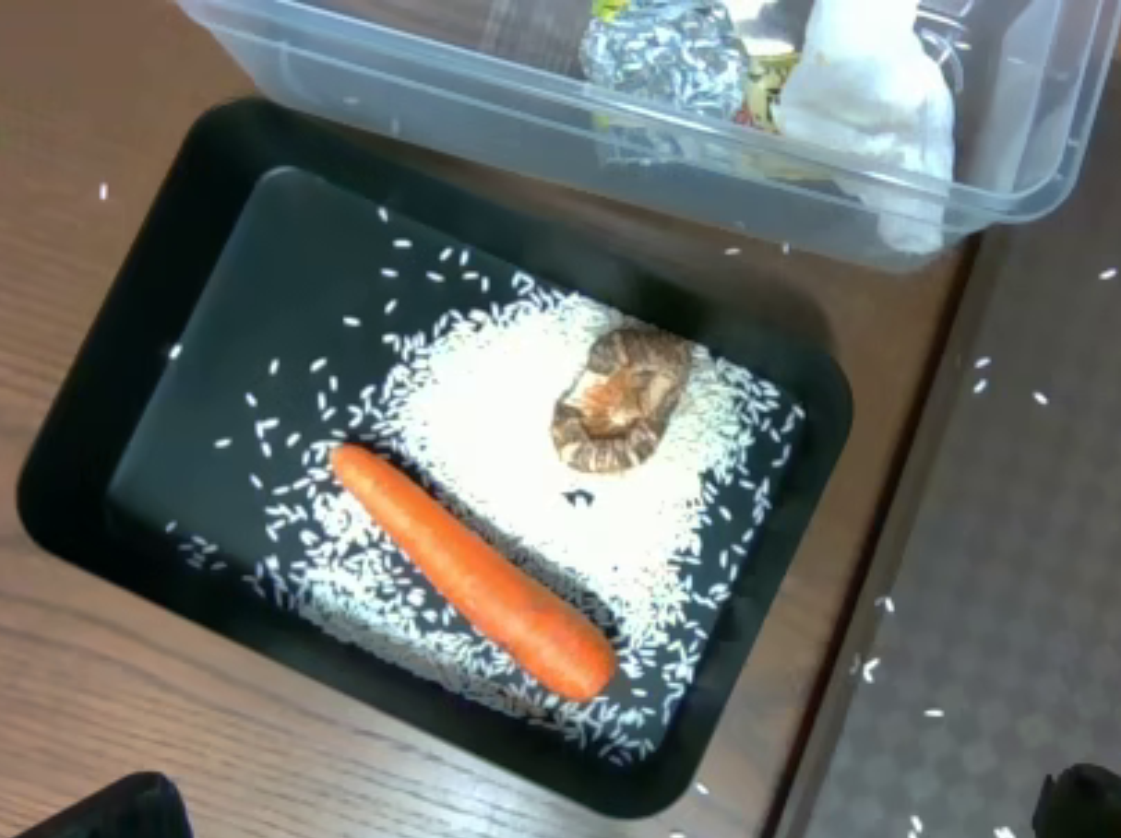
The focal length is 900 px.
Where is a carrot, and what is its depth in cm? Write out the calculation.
Pixel: (513, 609)
Opposite edges: (333, 456), (604, 684)
Size in the image = √((604 − 333)² + (684 − 456)²) = 354 px
Real size ≈ 13.7 cm
Distance = focal length × real size ÷ size in the image = 900 × 13.7 ÷ 354 = 34.8 cm
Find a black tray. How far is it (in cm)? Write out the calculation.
Pixel: (256, 142)
Opposite edges: (105, 302), (768, 602)
Size in the image = √((768 − 105)² + (602 − 302)²) = 728 px
Real size ≈ 28.3 cm
Distance = focal length × real size ÷ size in the image = 900 × 28.3 ÷ 728 = 35.0 cm
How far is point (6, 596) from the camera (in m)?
0.36
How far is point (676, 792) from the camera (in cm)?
35.0
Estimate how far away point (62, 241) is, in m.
0.37
